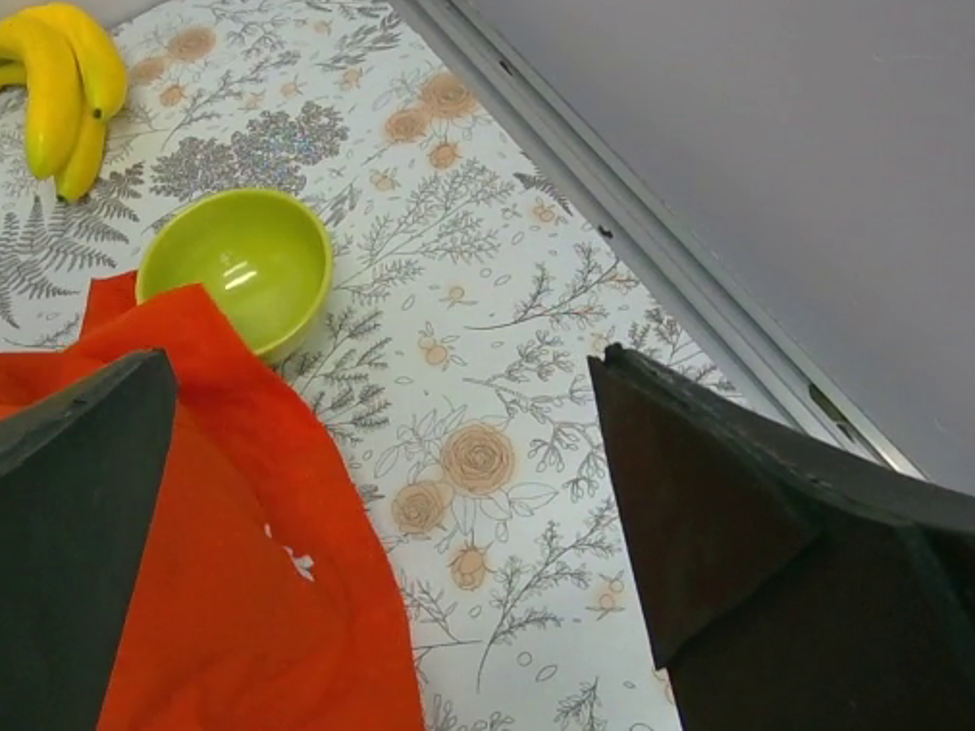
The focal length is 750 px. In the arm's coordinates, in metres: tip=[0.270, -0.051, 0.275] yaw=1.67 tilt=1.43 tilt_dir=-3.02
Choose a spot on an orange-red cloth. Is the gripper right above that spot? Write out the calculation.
Orange-red cloth: at (264, 623)
Going straight down, the gripper lands at: (458, 584)
Gap right in the image ≈ -0.076 m
Gap up in the image ≈ -0.025 m
Image right, in the arm's axes = (cos(yaw), sin(yaw)) = (cos(1.67), sin(1.67)) = (-0.099, 0.995)
Image up, in the arm's axes = (-sin(yaw), cos(yaw)) = (-0.995, -0.099)
Move = gap right * image right + gap up * image up = -0.076 * (-0.099, 0.995) + (-0.025) * (-0.995, -0.099) = (0.032, -0.073) m
Goal = tip + move = (0.270, -0.051) + (0.032, -0.073) = (0.302, -0.124) m
Distance to move = sqrt(0.032^2 + (-0.073)^2) = 0.080 m
Lined up (within 0.02 m)? 0.080 >= 0.02, so no
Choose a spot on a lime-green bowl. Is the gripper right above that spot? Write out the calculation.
Lime-green bowl: at (253, 243)
Going straight down, the gripper lands at: (458, 584)
Gap right in the image ≈ -0.111 m
Gap up in the image ≈ 0.188 m
Image right, in the arm's axes = (cos(yaw), sin(yaw)) = (cos(1.67), sin(1.67)) = (-0.099, 0.995)
Image up, in the arm's axes = (-sin(yaw), cos(yaw)) = (-0.995, -0.099)
Move = gap right * image right + gap up * image up = -0.111 * (-0.099, 0.995) + 0.188 * (-0.995, -0.099) = (-0.176, -0.129) m
Goal = tip + move = (0.270, -0.051) + (-0.176, -0.129) = (0.094, -0.180) m
Distance to move = sqrt((-0.176)^2 + (-0.129)^2) = 0.218 m
Lined up (within 0.02 m)? 0.218 >= 0.02, so no
